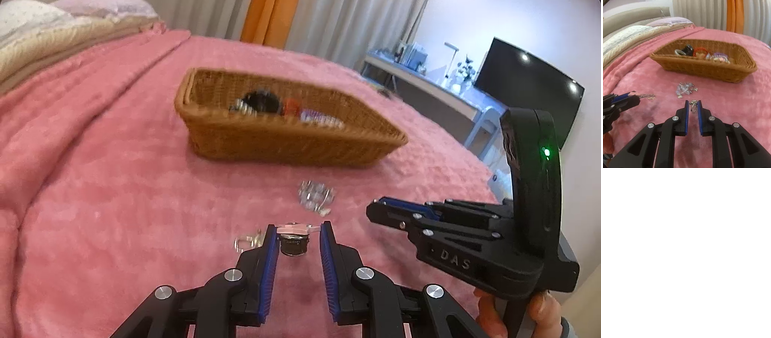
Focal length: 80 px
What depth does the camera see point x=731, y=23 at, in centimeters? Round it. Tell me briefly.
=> Along the camera's viewing axis, point x=731, y=23 is 118 cm out.
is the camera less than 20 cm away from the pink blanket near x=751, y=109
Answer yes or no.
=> Yes.
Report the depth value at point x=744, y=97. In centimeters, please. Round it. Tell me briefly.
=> Seen from the camera, point x=744, y=97 lies at a depth of 14 cm.
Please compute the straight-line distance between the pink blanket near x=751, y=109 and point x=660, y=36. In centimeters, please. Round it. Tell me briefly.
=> The segment joining the pink blanket near x=751, y=109 and point x=660, y=36 has a length of 78 cm.
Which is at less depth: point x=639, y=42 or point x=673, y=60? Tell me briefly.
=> Of point x=673, y=60 and point x=639, y=42, the one nearer the lens is point x=673, y=60.
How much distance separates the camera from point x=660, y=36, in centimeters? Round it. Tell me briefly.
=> Looking through the camera, point x=660, y=36 is about 60 cm away.
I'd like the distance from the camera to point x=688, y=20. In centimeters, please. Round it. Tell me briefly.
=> From the lens, point x=688, y=20 is about 103 cm away.
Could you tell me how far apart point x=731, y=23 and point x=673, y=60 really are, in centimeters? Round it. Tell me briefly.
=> Going straight from point x=731, y=23 to point x=673, y=60 covers 193 cm.
